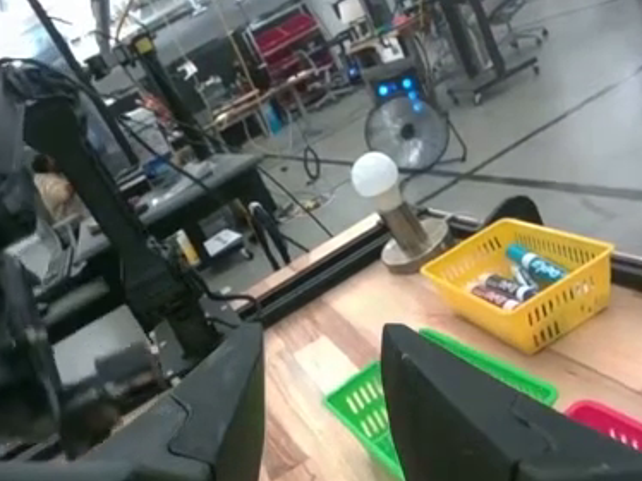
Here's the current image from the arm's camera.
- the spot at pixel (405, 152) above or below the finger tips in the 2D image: Above
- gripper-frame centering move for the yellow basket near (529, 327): Right: 20.3 cm; down: 16.8 cm
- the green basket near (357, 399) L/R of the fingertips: Right
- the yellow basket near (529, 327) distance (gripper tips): 40.8 cm
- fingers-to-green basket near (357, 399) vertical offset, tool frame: Down: 23.0 cm
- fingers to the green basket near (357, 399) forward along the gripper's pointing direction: 29.8 cm
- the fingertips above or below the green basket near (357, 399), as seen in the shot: Above
